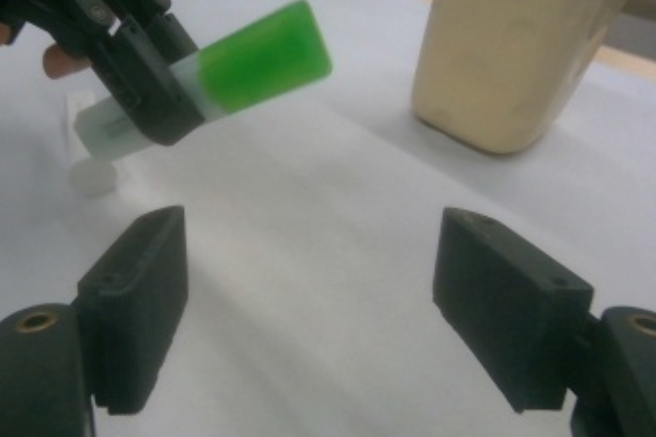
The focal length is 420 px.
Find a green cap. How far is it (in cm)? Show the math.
Location: (268, 59)
Edge pixels: (200, 82), (319, 35)
Apparent size = sqrt((319 - 200)^2 + (82 - 35)^2) = 128 px
Actual size ≈ 4.4 cm
Distance from the camera = focal length * actual size / apparent size = 420 * 4.4 / 128 = 14.4 cm
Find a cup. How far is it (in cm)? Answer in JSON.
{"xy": [517, 24], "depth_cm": 21.4}
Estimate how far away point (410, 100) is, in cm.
31.9
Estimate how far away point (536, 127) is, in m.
0.249
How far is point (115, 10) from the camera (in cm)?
16.8
